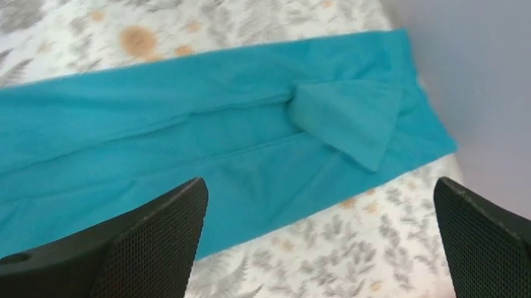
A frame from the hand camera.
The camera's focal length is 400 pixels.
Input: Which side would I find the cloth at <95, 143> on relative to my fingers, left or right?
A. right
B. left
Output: B
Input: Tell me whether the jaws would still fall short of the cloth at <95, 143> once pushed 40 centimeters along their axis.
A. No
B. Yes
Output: A
